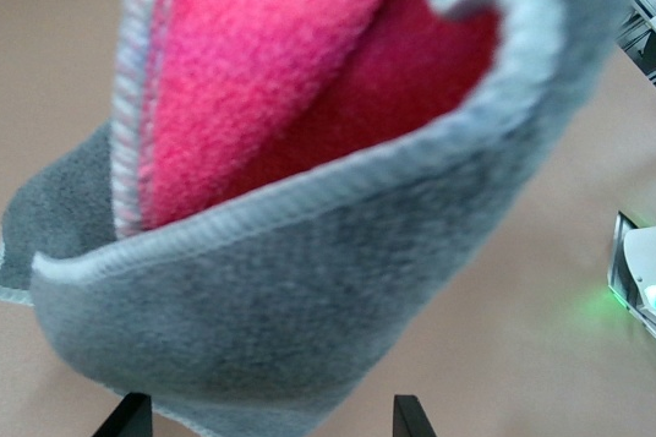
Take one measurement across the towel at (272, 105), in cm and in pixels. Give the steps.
Physical size ≈ 7.3 cm
Edges: (119, 28), (498, 220)
Size in the image = √((498 - 119)² + (220 - 28)²) = 425 px
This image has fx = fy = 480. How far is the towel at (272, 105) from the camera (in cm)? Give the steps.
Distance = focal length · physical size / size in the image = 480 · 7.3 / 425 = 8.2 cm
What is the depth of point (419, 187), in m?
0.07
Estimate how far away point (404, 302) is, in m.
0.09
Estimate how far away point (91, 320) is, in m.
0.12
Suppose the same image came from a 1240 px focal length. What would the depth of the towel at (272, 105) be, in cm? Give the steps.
Distance = focal length · physical size / size in the image = 1240 · 7.3 / 425 = 21.3 cm
